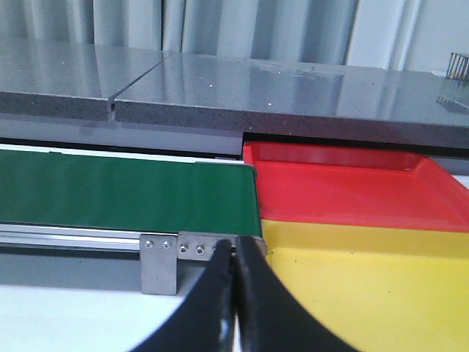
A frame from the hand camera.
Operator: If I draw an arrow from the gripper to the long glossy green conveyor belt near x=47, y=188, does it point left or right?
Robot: left
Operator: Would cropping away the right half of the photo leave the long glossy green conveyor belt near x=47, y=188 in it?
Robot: yes
